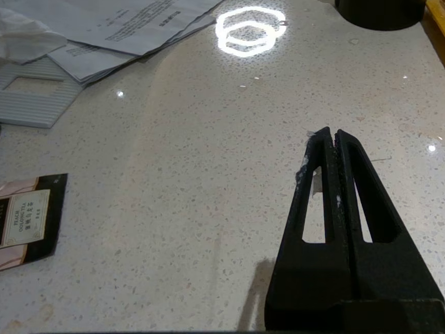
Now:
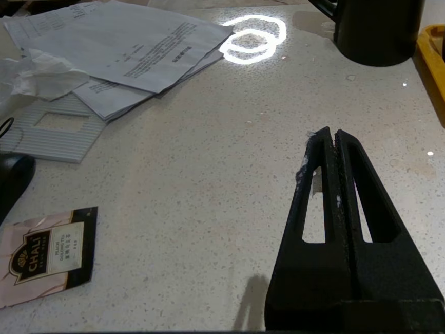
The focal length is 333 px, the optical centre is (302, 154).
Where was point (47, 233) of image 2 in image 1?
[5, 200]
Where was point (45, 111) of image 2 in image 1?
[16, 75]
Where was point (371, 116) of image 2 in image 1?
[377, 80]
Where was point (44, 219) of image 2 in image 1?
[4, 186]
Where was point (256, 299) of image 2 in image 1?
[246, 275]
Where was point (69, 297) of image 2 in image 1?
[27, 272]
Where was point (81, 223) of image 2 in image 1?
[46, 191]
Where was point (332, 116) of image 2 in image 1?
[334, 79]
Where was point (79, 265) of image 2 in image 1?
[41, 237]
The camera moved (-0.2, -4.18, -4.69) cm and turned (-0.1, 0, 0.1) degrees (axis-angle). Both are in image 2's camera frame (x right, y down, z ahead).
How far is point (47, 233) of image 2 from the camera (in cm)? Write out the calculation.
In image 1: (5, 200)
Lens distortion: too large to triangulate
Depth ≈ 35.5 cm
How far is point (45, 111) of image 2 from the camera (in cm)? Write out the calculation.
In image 1: (16, 75)
Lens distortion: too large to triangulate
Depth ≈ 47.6 cm
